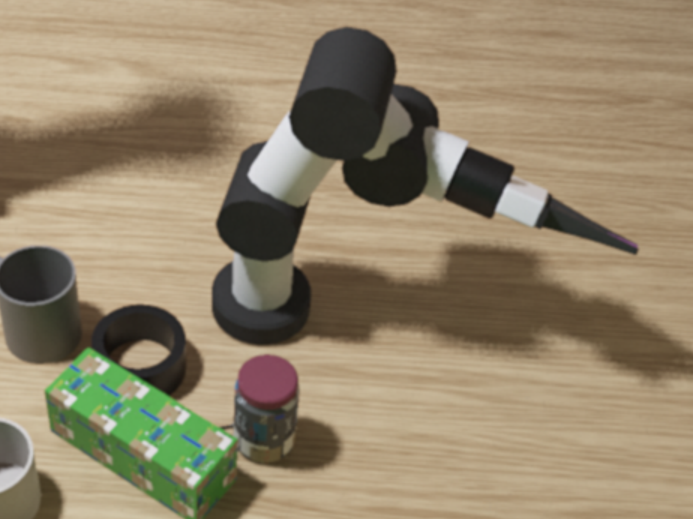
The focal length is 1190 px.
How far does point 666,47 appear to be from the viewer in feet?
5.823

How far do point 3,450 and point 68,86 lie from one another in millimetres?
612

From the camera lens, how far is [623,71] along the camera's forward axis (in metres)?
1.726

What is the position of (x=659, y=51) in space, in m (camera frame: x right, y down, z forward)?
(0.453, -0.302, 1.766)

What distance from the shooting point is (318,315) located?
1361 millimetres

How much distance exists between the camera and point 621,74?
5.647ft

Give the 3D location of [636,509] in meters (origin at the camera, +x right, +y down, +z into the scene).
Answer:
(0.291, 0.251, 1.226)

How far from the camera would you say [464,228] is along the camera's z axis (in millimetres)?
1479

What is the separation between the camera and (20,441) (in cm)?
114.2

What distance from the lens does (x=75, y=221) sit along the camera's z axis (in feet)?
4.683

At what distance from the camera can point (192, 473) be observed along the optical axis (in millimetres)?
1116

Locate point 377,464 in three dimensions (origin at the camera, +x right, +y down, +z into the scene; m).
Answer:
(0.031, 0.211, 1.231)

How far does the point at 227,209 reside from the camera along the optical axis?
118.7 cm
